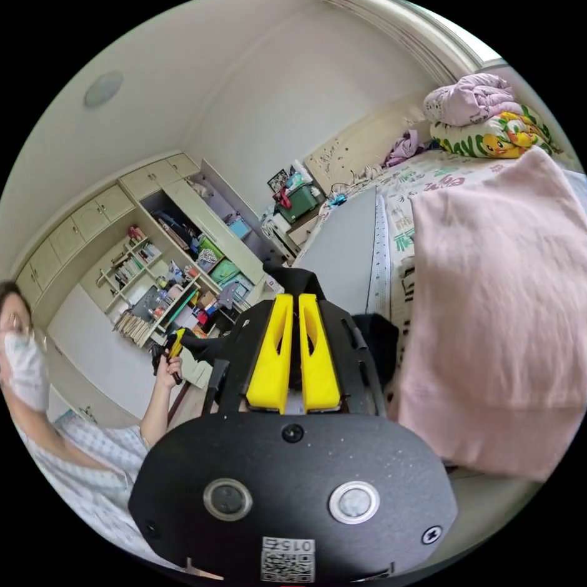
Q: Depth of point (x=275, y=221) from the viewer? Use m. Round it. Answer in a sentence.
A: It's about 2.4 metres away.
Q: distance between point (x=333, y=174) and point (x=408, y=233)? Use m. Round it. Tell me briefly.
A: Somewhere around 2.0 metres.
Q: Is distance camera to point (x=408, y=233) smaller than 0.81 metres?
A: Yes.
Q: Where along the depth axis is point (x=221, y=231), counting from the camera? Use m. Round it. Answer in a sentence.
A: Point (x=221, y=231) sits about 2.7 metres away.
Q: How much distance separates the camera from point (x=251, y=205)? Use m. Round it. Tell me briefly.
A: Approximately 2.9 metres.
Q: Not the pixel distance, the real one: how far is point (x=275, y=221) from point (x=221, y=231)? Use m. Round it. Tell me briefly.
A: About 1.0 metres apart.
